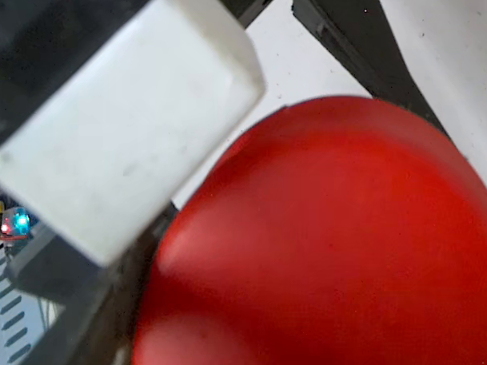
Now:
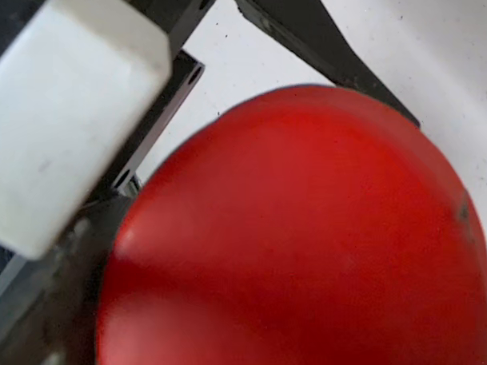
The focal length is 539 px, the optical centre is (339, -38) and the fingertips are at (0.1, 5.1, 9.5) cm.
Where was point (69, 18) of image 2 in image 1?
[179, 15]
